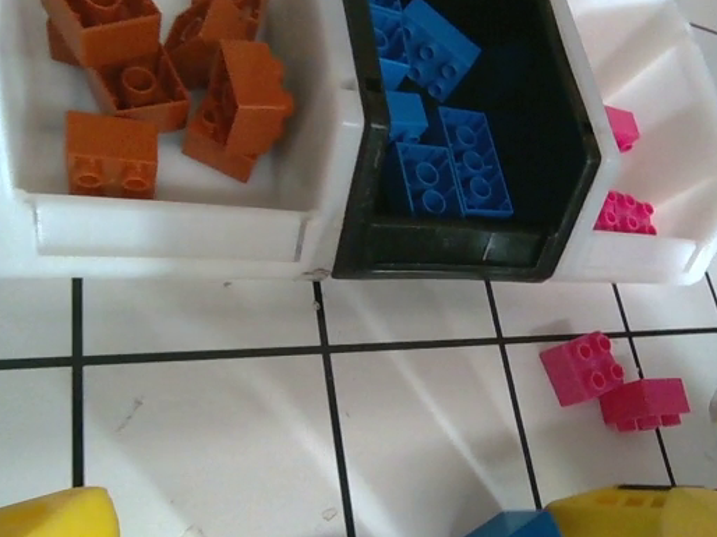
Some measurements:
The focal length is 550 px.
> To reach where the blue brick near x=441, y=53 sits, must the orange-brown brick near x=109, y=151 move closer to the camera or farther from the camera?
farther
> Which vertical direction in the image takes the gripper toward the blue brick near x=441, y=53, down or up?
up
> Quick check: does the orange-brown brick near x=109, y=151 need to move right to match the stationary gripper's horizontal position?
yes
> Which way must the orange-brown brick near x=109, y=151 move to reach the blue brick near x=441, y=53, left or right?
right
